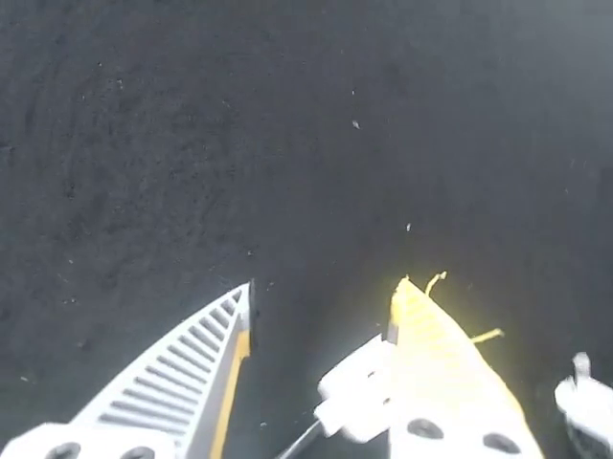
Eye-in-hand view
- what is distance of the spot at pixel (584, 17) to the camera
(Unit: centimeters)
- roughly 34.9 cm
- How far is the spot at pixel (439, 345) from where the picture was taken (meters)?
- roughly 0.091 m
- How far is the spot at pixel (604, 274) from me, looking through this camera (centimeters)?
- roughly 25.5 cm
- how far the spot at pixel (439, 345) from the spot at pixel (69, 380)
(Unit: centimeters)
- roughly 14.3 cm
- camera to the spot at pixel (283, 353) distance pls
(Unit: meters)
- roughly 0.193 m
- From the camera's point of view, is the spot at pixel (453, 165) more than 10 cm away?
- yes
